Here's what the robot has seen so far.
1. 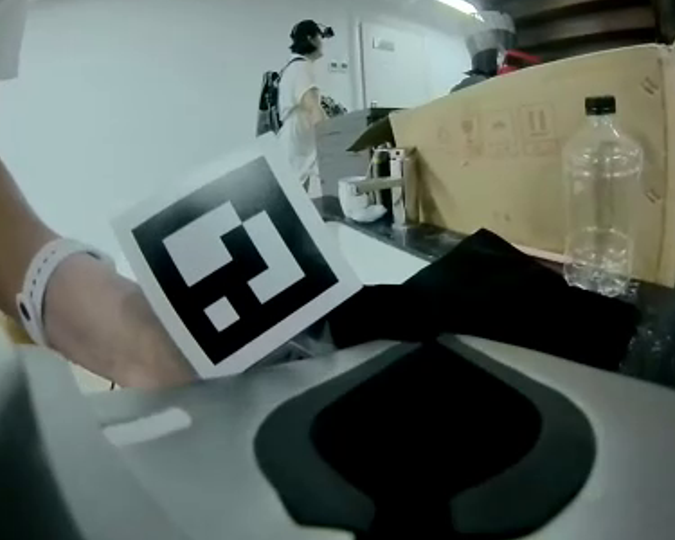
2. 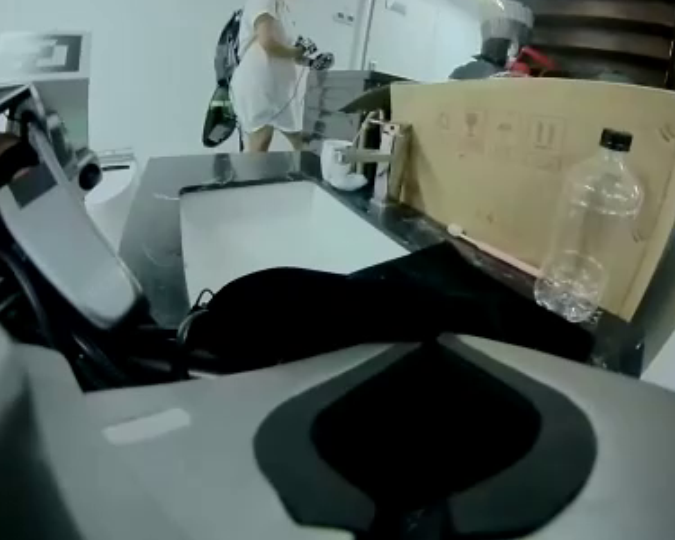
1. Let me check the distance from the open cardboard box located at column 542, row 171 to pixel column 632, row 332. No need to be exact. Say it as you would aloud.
two hundred forty-four millimetres
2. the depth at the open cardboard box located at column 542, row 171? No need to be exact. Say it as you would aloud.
two hundred fifty-seven millimetres
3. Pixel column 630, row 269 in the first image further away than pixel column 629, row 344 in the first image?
yes
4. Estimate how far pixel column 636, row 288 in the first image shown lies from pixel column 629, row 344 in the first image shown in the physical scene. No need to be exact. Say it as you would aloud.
one hundred nine millimetres
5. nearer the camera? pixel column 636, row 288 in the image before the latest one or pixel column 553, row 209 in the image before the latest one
pixel column 636, row 288 in the image before the latest one
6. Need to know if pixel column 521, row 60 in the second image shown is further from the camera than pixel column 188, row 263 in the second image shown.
yes
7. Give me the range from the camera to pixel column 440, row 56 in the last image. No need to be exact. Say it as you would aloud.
two thousand four hundred twenty millimetres
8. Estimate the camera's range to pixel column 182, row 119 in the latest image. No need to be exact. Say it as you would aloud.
two thousand twenty-four millimetres
